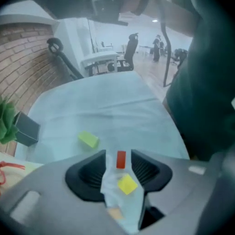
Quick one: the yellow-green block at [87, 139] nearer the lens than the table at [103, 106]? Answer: Yes.
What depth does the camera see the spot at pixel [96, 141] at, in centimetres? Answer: About 17.8 centimetres.
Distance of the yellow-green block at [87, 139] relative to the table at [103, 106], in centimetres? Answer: About 13.9 centimetres.
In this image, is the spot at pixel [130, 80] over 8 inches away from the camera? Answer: Yes.
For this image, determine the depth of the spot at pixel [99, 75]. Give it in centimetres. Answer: About 42.6 centimetres.
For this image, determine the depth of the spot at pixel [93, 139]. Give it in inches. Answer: About 7.1 inches.
